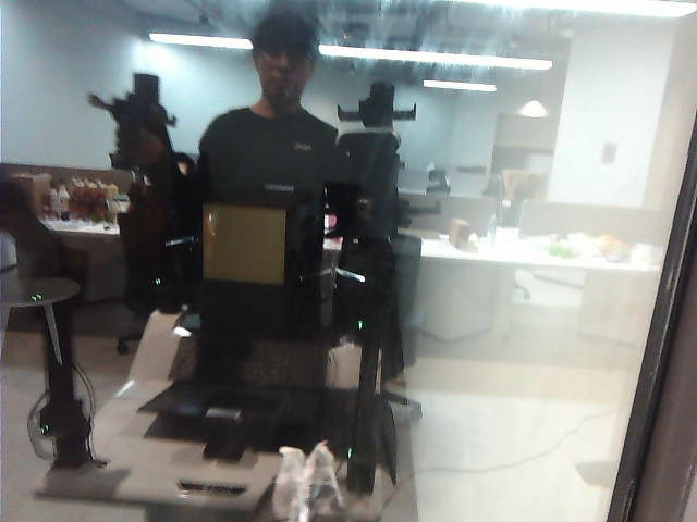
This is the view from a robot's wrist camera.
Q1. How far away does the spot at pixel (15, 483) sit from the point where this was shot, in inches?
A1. 39.5 inches

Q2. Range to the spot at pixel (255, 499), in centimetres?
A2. 99.5 centimetres

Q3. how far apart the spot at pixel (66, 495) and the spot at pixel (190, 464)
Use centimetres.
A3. 23.5 centimetres

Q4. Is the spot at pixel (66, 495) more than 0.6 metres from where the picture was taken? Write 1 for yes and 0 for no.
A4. 1

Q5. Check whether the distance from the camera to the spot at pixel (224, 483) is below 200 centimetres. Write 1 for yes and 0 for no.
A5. 1

